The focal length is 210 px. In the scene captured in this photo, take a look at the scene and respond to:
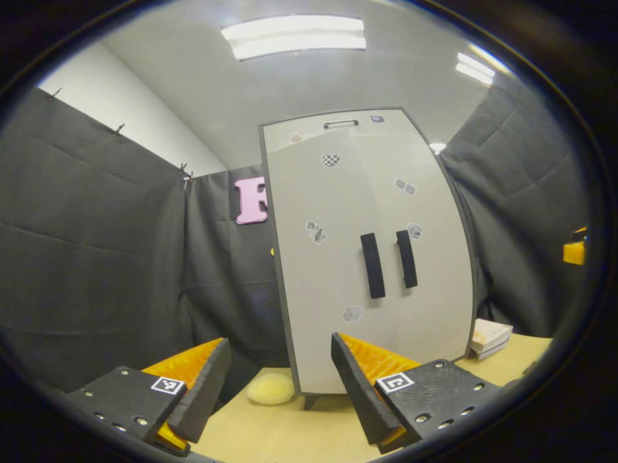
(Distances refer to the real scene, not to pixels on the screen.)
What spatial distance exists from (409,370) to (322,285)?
420mm

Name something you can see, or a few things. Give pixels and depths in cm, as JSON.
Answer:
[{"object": "tall grey cabinet", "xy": [369, 257], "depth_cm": 46.6}]

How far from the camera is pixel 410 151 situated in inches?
22.30

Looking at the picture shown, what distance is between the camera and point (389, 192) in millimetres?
524

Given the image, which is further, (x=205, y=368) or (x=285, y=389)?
(x=285, y=389)

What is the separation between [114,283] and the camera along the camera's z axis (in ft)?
1.729

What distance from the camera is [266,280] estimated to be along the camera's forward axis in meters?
1.030

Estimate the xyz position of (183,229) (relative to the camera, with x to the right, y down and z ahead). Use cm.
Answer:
(-79.7, -1.9, 114.3)

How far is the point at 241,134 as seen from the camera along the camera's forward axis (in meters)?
2.433

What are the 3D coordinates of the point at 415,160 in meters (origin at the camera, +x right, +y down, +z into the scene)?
(0.344, -0.250, 0.554)

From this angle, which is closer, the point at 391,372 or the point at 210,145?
the point at 391,372

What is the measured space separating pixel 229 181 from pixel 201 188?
0.689 ft

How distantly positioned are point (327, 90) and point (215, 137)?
1644 millimetres

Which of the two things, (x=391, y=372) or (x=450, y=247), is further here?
(x=450, y=247)

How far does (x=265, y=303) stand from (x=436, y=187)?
3.129 ft

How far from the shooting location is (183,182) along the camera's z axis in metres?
1.268

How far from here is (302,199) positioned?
56.0 centimetres

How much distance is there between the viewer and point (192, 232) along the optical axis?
1.118m
